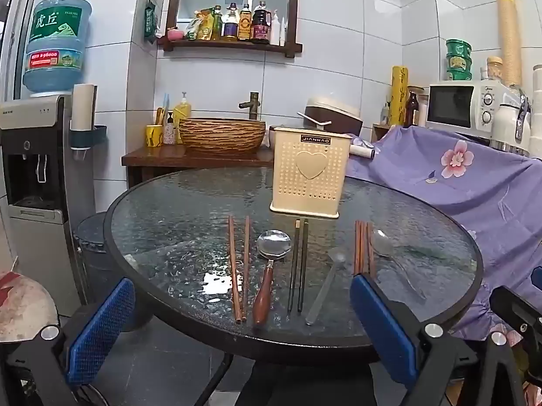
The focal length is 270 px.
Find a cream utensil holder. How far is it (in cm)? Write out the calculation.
Pixel: (308, 172)
Edge pixels: (273, 169), (344, 176)
Size in pixels = sqrt((344 - 273)^2 + (176 - 169)^2) = 71 px
Real size: about 13.2 cm
Distance from the camera = focal length * real size / size in pixels = 270 * 13.2 / 71 = 50.2 cm
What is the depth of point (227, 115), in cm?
141.7
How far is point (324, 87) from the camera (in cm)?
139.3
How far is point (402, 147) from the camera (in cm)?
111.0
